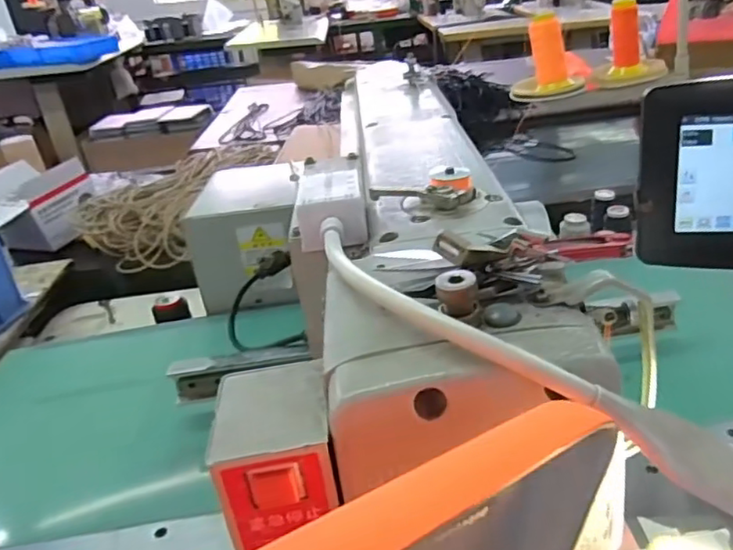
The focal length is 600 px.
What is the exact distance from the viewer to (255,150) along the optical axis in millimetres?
1413

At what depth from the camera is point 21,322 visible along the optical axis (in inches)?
37.98

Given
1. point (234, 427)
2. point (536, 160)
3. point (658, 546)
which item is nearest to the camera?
point (234, 427)

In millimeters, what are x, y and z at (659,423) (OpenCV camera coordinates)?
(107, 54, 210)

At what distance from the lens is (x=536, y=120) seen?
1.43 m

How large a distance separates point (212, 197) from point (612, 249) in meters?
0.61

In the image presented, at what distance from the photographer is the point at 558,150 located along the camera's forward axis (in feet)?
4.32

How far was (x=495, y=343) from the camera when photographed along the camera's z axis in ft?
0.71

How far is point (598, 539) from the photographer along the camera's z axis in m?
0.24

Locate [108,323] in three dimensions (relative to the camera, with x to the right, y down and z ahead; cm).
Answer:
(-40.8, 7.6, 104.2)

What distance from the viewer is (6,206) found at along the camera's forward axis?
1233 mm

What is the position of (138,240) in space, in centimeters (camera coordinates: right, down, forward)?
(-39.4, -6.2, 112.4)

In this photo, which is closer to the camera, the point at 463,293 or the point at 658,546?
the point at 463,293

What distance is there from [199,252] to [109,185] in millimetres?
701

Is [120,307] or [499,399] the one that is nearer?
[499,399]

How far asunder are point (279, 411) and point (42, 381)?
0.59 m

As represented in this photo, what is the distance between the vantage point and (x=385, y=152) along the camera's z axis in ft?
1.52

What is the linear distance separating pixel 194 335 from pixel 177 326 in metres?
0.02

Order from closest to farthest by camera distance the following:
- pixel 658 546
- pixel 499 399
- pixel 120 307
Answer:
pixel 499 399 < pixel 658 546 < pixel 120 307

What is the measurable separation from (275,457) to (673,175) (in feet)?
1.13

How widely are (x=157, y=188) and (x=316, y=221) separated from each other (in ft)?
3.19

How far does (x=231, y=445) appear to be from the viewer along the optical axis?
231 mm

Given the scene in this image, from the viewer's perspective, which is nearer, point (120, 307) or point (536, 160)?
point (120, 307)
